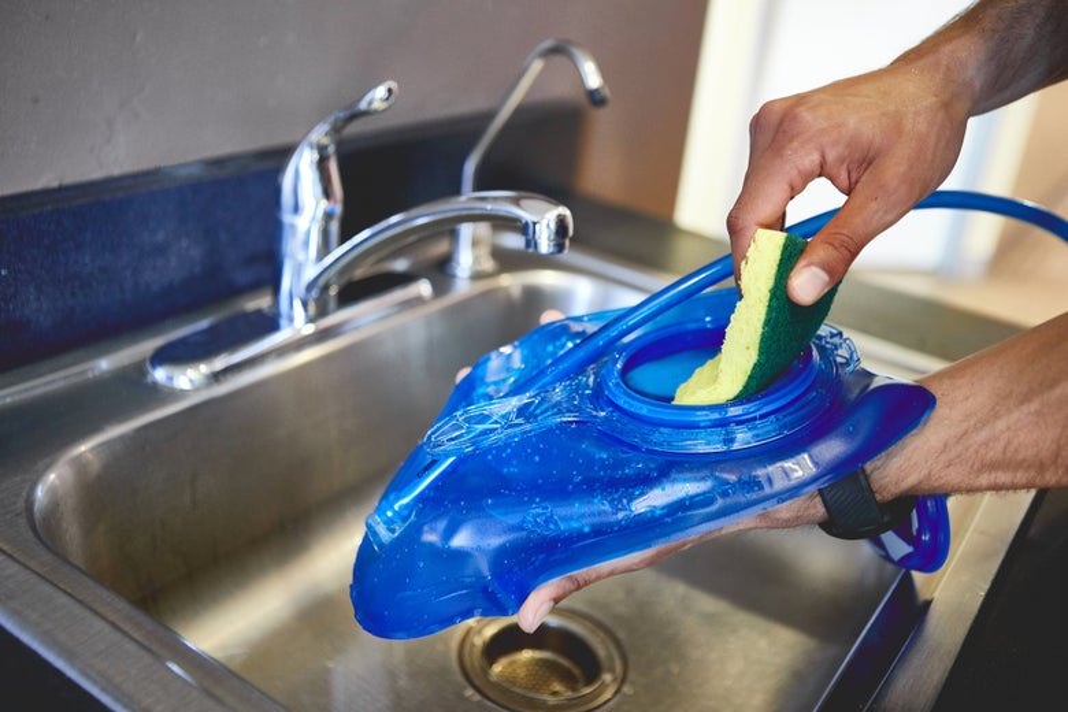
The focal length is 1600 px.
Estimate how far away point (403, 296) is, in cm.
120.2
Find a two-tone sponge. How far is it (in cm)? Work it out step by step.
Location: (759, 326)
Endpoints: (715, 403), (804, 240)
Apparent size = sqrt((804 - 715)**2 + (403 - 240)**2) = 186 px
Actual size ~ 9.7 cm
Distance = focal length * actual size / apparent size = 1600 * 9.7 / 186 = 83.4 cm
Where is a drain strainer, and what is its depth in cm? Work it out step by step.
Location: (544, 663)
Endpoints: (460, 659), (625, 667)
Apparent size = sqrt((625 - 460)**2 + (667 - 659)**2) = 165 px
Actual size ~ 10.8 cm
Distance = focal length * actual size / apparent size = 1600 * 10.8 / 165 = 104.7 cm
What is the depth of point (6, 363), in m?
1.020
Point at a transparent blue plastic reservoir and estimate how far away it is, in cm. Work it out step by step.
Location: (605, 460)
Endpoints: (359, 551), (918, 386)
Apparent size = sqrt((918 - 359)**2 + (551 - 386)**2) = 583 px
Actual size ~ 31.3 cm
Distance = focal length * actual size / apparent size = 1600 * 31.3 / 583 = 85.9 cm
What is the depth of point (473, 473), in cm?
86.8
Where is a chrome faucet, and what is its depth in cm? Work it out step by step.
Location: (337, 259)
Endpoints: (152, 358), (534, 193)
Apparent size = sqrt((534 - 152)**2 + (358 - 193)**2) = 416 px
Actual size ~ 27.9 cm
Distance = focal length * actual size / apparent size = 1600 * 27.9 / 416 = 107.3 cm
